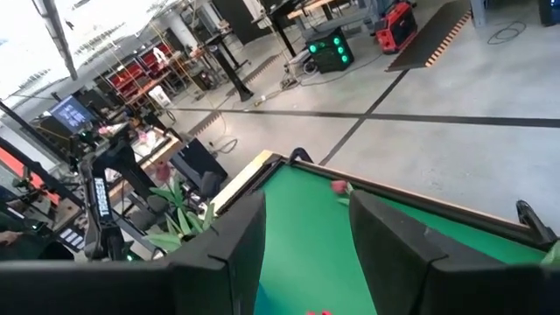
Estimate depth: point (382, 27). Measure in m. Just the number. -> 2.99
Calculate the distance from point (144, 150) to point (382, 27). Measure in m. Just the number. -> 2.62
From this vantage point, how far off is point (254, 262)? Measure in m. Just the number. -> 0.08
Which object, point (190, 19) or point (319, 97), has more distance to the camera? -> point (190, 19)
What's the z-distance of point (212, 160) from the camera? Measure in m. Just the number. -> 2.87
